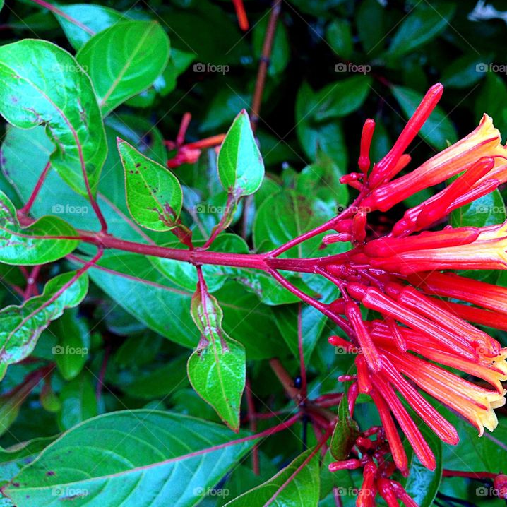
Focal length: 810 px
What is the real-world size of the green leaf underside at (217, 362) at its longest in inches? 0.9
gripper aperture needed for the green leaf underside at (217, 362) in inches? 0.4
